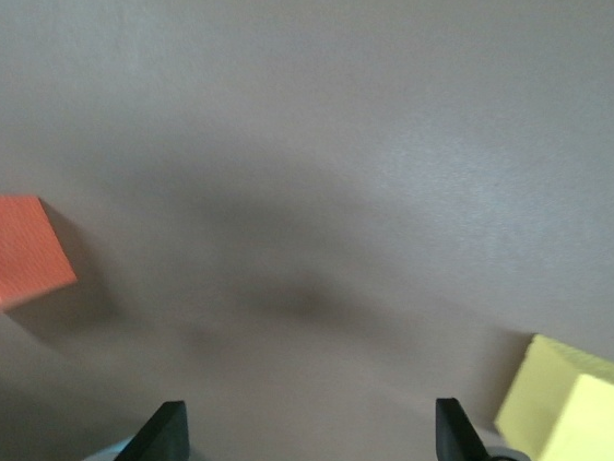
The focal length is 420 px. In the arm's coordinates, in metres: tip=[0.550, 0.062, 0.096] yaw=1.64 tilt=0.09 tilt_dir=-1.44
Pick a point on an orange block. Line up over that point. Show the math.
Orange block: pixel (27, 262)
Where the gripper would land: (335, 327)
Gap right in the picture ≈ -0.177 m
Gap up in the picture ≈ 0.045 m
Picture right, in the arm's axes = (cos(yaw), sin(yaw)) = (cos(1.64), sin(1.64)) = (-0.069, 0.998)
Picture up, in the arm's axes = (-sin(yaw), cos(yaw)) = (-0.998, -0.069)
Move = gap right · picture right + gap up · picture up = -0.177 · (-0.069, 0.998) + 0.045 · (-0.998, -0.069) = (-0.033, -0.180) m
Goal = tip + move = (0.550, 0.062) + (-0.033, -0.180) = (0.517, -0.118) m
Distance to move = √((-0.033)² + (-0.180)²) = 0.183 m
Lined up before the move (within 0.02 m)? 0.183 ≥ 0.02, so no
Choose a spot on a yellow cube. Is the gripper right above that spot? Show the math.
Yellow cube: pixel (579, 412)
Where the gripper would land: (335, 327)
Gap right in the picture ≈ 0.125 m
Gap up in the picture ≈ -0.026 m
Picture right, in the arm's axes = (cos(yaw), sin(yaw)) = (cos(1.64), sin(1.64)) = (-0.069, 0.998)
Picture up, in the arm's axes = (-sin(yaw), cos(yaw)) = (-0.998, -0.069)
Move = gap right · picture right + gap up · picture up = 0.125 · (-0.069, 0.998) + (-0.026) · (-0.998, -0.069) = (0.017, 0.127) m
Goal = tip + move = (0.550, 0.062) + (0.017, 0.127) = (0.567, 0.189) m
Distance to move = √(0.017² + 0.127²) = 0.128 m
Lined up (within 0.02 m)? 0.128 ≥ 0.02, so no
